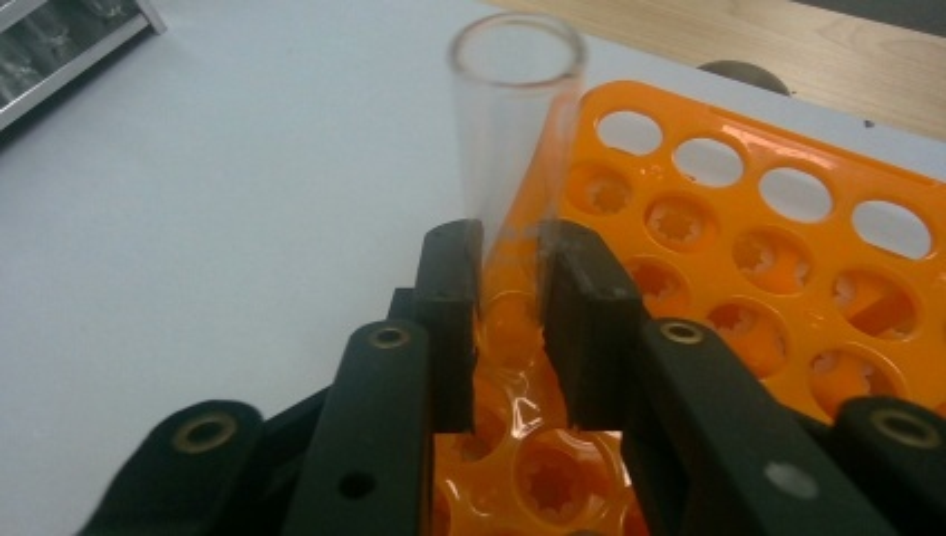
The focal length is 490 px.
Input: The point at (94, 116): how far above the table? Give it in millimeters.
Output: 0
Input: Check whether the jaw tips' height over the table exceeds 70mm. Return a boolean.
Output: false
